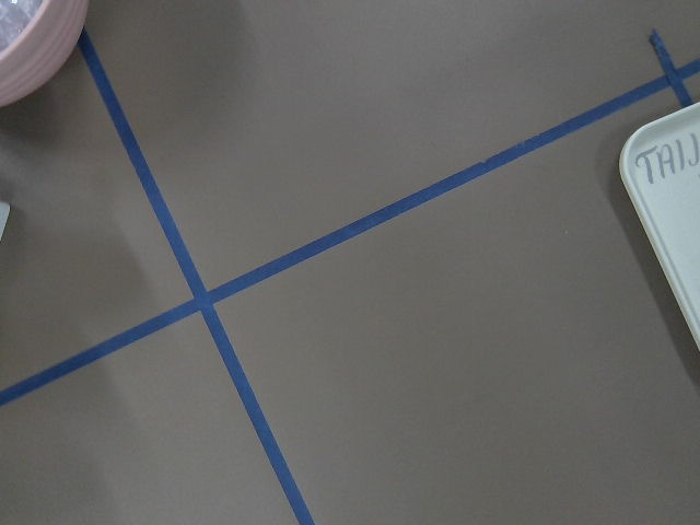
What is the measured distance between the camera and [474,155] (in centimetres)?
38.8

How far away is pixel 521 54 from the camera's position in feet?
1.296

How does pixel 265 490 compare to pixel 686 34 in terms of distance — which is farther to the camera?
pixel 686 34

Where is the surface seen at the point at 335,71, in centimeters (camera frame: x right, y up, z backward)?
(-1.2, 14.8, -38.9)

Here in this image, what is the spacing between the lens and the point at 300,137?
1.262ft

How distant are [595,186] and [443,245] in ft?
0.415

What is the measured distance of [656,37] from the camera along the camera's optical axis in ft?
1.311

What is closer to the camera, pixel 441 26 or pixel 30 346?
pixel 30 346

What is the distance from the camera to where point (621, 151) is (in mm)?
384

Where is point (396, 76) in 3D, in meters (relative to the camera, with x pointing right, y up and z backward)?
(0.035, 0.145, -0.390)

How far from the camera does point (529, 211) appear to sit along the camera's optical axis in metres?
0.387

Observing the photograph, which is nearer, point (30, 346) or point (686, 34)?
point (30, 346)

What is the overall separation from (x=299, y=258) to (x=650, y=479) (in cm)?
30.9

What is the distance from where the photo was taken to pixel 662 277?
0.386 metres

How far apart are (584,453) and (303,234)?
0.264m

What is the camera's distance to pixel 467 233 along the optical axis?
0.384 m

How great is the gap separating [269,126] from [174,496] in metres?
0.279

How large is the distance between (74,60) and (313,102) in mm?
183

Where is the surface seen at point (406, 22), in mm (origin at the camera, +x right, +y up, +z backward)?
(43, 188, -393)

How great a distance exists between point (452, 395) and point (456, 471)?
0.055m

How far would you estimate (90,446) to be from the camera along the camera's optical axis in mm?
365
